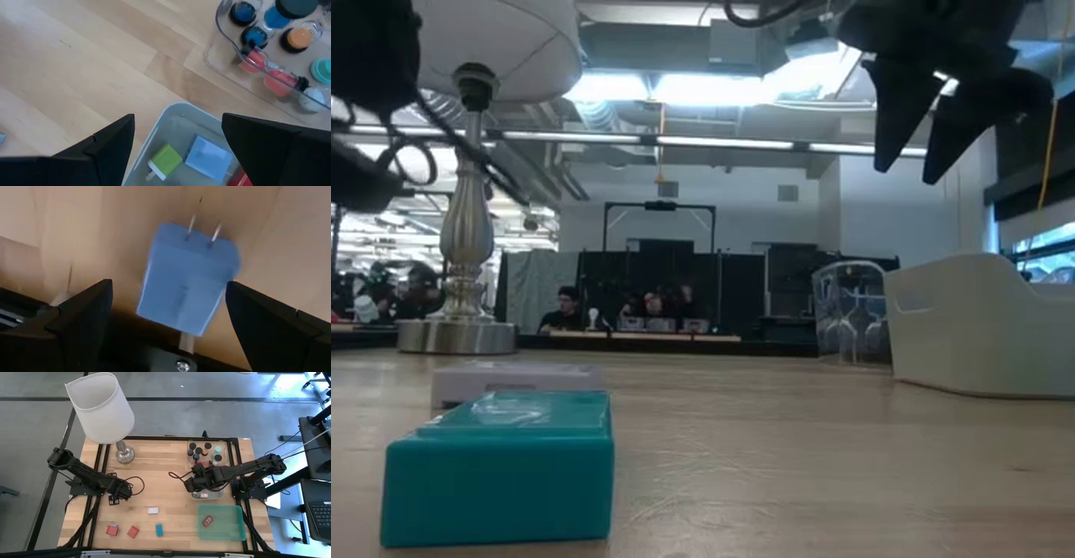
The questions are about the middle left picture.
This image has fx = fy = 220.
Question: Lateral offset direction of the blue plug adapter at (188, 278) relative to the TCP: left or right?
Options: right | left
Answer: right

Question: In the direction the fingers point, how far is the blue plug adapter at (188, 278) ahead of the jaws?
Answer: 0.2 inches

